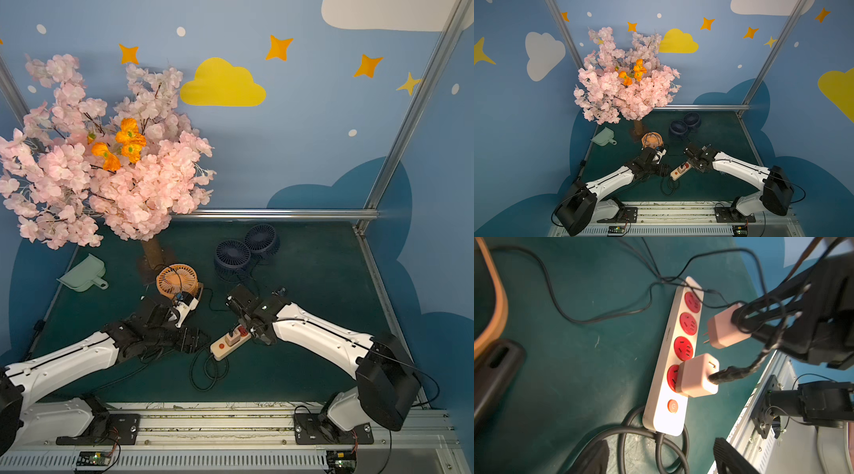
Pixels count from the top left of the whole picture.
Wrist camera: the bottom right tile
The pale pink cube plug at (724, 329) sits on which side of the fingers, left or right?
Right

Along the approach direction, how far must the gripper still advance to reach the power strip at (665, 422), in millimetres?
49 millimetres

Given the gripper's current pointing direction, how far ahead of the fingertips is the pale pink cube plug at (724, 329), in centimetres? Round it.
11 centimetres

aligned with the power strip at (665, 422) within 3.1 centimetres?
No

